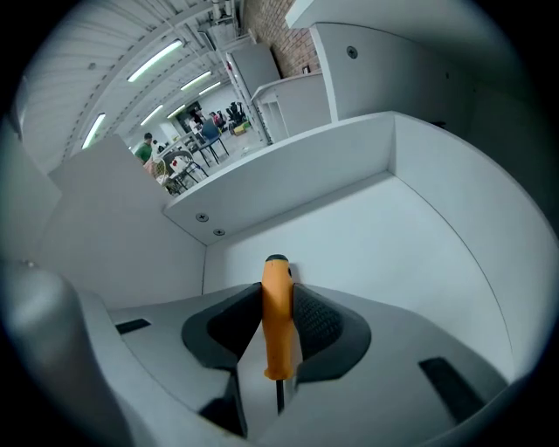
**Quick one: depth of the spot at 294,217? I need it in centimeters.**
The depth is 15.6 cm.

**Where in the image do you see an orange screwdriver, and how far from the camera (in centimeters)?**
277,327, 9.1 cm

